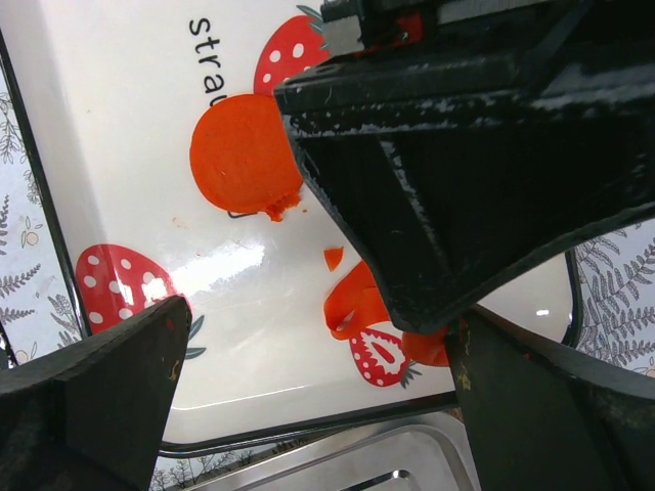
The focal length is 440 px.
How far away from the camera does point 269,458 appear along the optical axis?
0.846 feet

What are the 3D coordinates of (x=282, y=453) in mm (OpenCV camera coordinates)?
(-26, 122, 256)

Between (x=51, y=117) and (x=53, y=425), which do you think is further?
(x=51, y=117)

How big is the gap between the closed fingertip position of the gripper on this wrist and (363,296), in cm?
9.8

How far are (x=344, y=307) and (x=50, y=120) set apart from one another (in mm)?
192

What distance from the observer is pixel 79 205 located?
0.243m

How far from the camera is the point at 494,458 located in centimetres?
10.7

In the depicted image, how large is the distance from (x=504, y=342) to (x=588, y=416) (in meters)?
0.032

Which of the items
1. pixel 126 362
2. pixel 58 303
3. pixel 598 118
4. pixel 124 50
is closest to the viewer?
pixel 598 118

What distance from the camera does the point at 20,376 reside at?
0.080 m

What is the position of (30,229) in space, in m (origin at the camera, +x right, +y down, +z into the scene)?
(-0.173, -0.009, 0.250)

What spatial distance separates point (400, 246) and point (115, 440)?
80 mm

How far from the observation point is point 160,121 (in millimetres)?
238

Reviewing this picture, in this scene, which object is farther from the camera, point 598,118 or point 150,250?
point 150,250

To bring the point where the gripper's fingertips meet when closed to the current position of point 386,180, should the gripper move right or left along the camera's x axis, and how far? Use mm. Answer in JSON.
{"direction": "right", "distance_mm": 18}

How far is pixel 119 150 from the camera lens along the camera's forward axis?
240 millimetres

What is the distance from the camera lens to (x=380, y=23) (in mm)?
90

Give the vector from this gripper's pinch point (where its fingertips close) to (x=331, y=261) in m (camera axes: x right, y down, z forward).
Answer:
(0.006, -0.011, 0.095)

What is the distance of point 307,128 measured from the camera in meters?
0.090

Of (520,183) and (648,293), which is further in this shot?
(648,293)

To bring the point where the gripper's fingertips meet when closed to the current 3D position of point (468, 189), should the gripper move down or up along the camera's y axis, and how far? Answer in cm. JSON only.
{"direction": "up", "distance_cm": 3.1}

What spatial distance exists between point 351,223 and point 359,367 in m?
0.158

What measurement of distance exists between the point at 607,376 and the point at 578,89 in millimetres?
51

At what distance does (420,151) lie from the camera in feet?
0.299

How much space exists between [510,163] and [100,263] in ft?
0.755

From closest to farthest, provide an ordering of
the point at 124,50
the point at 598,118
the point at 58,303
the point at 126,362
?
the point at 598,118
the point at 126,362
the point at 124,50
the point at 58,303

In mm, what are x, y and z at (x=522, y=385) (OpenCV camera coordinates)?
(40, 29, 92)
